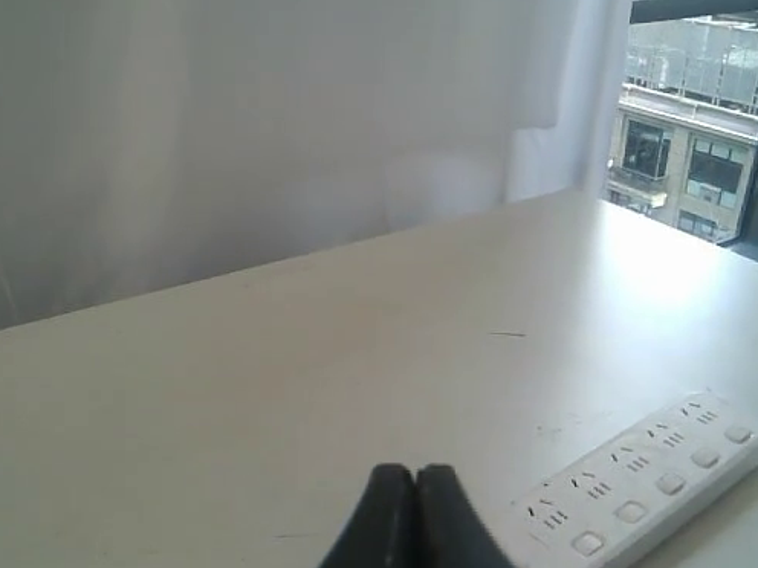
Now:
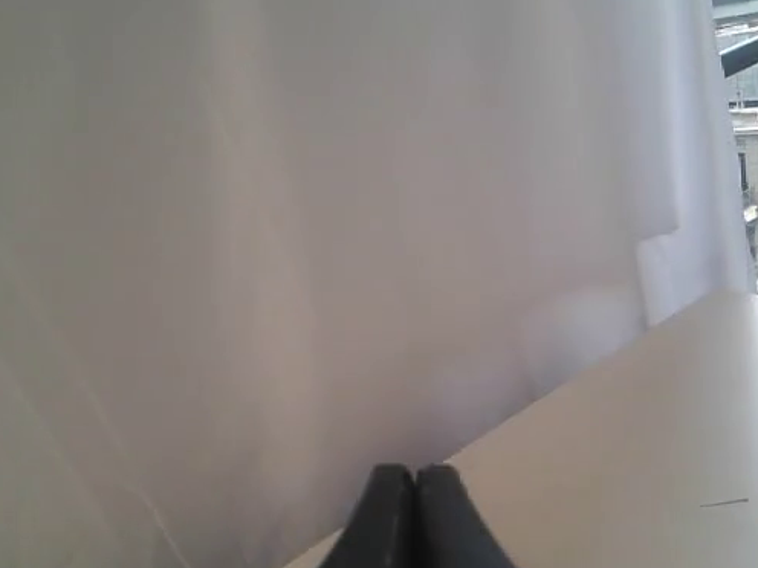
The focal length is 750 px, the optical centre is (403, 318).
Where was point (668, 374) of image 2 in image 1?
[504, 241]
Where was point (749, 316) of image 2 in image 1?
[593, 214]
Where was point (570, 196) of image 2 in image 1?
[467, 55]
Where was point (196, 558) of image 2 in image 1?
[16, 281]
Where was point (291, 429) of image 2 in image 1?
[140, 187]
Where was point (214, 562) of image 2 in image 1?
[34, 291]
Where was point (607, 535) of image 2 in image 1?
[401, 337]
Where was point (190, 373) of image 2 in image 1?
[46, 92]
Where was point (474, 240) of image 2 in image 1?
[365, 64]
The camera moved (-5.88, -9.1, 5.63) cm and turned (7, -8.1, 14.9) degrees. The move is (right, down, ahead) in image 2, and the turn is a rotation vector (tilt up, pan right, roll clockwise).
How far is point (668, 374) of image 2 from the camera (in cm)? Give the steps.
In image 1: (504, 241)
Lens distortion: small
With the camera's turn undone = (504, 241) rotated by (-7, 8.1, -14.9) degrees = (601, 293)
Shift in y = 293 - 374 = -81 px
Pixels from centre = 293 - 318 = -25 px
Depth = (focal length * move down - pixels from centre * move ahead) / shift = (750 * (-9.1) - (-25) * 5.63) / (-81) = (-6825 - (-140.75)) / (-81) = -6684.25 / (-81) = 82.5 cm
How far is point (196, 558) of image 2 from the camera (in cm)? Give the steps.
In image 1: (16, 281)
Lens distortion: small
With the camera's turn undone = (16, 281) rotated by (-7, 8.1, -14.9) degrees = (153, 454)
Shift in y = 454 - 558 = -104 px
Pixels from centre = 454 - 318 = 136 px
Depth = (focal length * move down - pixels from centre * move ahead) / shift = (750 * (-9.1) - 136 * 5.63) / (-104) = (-6825 - 765.68) / (-104) = -7590.68 / (-104) = 73.0 cm
